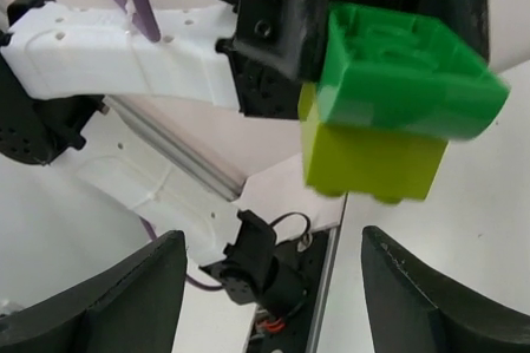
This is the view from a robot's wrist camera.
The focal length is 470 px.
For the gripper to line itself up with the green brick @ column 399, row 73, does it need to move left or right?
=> Right.
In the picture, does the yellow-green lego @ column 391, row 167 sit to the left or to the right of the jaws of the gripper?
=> Right.
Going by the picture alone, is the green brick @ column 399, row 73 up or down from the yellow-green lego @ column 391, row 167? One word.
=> Up.
